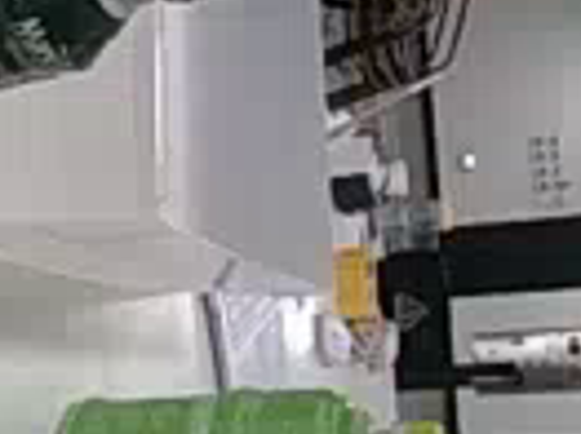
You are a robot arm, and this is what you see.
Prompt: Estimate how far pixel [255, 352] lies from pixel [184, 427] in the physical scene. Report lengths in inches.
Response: 24.9 inches

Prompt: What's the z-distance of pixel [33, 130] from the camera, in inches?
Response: 13.3 inches

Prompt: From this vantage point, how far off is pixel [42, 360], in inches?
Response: 18.8 inches

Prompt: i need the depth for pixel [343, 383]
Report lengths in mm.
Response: 1538 millimeters

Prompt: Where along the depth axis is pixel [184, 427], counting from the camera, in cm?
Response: 43.2 centimeters

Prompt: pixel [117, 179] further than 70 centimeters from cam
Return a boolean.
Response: false

